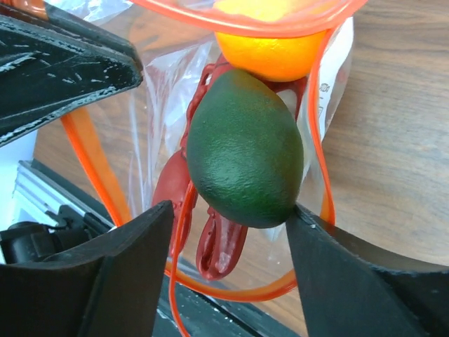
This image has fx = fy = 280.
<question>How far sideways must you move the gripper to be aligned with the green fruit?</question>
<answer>Right: 0.008 m</answer>
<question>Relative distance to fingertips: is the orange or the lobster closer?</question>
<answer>The lobster</answer>
